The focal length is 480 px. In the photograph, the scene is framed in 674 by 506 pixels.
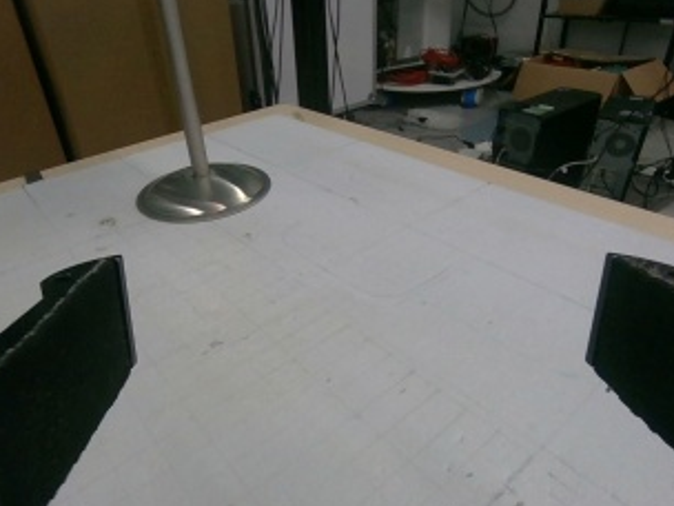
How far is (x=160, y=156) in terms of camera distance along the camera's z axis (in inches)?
24.74

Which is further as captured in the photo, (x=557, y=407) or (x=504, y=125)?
(x=504, y=125)

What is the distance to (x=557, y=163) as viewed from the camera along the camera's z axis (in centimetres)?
173.0

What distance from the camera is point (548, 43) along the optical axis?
9.985 feet

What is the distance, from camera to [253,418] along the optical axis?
0.270 metres

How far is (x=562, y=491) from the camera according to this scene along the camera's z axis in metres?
0.232

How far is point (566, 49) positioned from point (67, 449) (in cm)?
343.8

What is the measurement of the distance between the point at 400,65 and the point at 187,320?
2.888m

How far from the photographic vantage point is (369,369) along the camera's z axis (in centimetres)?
29.9

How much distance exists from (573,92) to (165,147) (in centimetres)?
165.7

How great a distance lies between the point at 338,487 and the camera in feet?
0.771

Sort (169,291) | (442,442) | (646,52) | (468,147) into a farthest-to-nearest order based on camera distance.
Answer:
(646,52) → (468,147) → (169,291) → (442,442)

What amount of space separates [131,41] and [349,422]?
155.0cm

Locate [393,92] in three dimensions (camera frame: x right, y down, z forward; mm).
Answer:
(334, -962, 2906)

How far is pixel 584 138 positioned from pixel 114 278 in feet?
6.406

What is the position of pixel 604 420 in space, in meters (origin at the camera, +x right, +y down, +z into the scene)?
(0.142, 0.089, 0.264)

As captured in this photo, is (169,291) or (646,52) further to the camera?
(646,52)

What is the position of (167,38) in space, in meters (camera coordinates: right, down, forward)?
(-0.159, -0.201, 0.441)

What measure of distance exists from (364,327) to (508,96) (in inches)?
117.44

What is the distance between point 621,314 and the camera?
0.272ft

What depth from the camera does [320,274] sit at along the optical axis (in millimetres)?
388

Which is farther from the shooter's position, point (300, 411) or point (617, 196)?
point (617, 196)

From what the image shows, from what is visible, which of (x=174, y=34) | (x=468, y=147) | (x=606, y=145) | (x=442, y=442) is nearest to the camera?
(x=442, y=442)
